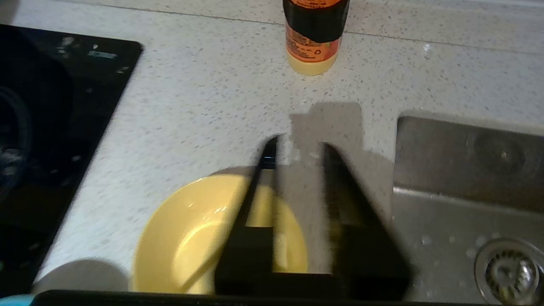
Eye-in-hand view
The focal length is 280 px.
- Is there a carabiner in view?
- no
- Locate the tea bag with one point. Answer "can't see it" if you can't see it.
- can't see it
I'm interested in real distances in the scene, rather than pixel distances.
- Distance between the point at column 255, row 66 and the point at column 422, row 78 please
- 170 mm
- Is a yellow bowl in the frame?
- yes
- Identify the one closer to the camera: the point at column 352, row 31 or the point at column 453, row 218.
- the point at column 453, row 218
